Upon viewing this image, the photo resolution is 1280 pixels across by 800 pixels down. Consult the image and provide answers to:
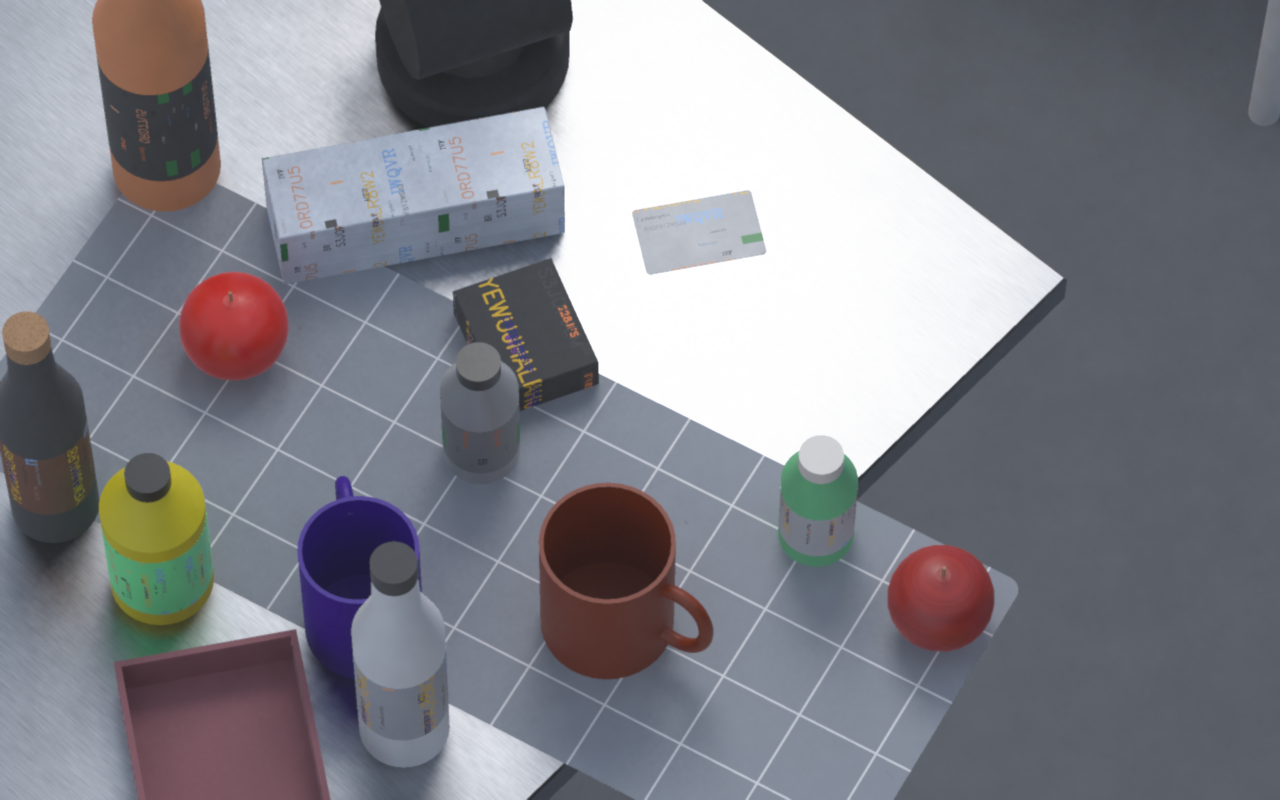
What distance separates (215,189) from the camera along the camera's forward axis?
3.977 m

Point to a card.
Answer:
(699, 232)

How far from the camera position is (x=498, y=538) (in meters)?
3.842

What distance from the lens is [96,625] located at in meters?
3.808

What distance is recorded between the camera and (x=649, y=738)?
3768 millimetres

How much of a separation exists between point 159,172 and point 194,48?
0.135 m

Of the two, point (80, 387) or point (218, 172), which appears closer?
point (80, 387)

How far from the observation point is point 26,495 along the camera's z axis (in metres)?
3.786

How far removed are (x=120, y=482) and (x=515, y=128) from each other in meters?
0.407

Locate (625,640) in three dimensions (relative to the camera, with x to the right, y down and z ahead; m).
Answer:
(-0.010, 0.158, 3.744)

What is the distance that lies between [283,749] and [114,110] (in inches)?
18.11

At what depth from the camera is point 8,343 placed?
3.647 metres

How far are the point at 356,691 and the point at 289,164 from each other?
0.410 meters

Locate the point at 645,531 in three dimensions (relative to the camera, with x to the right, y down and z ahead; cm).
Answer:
(0.4, 8.7, 377.3)

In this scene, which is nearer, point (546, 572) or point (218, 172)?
point (546, 572)

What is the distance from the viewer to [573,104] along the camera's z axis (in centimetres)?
401.5

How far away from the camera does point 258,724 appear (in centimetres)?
376.8
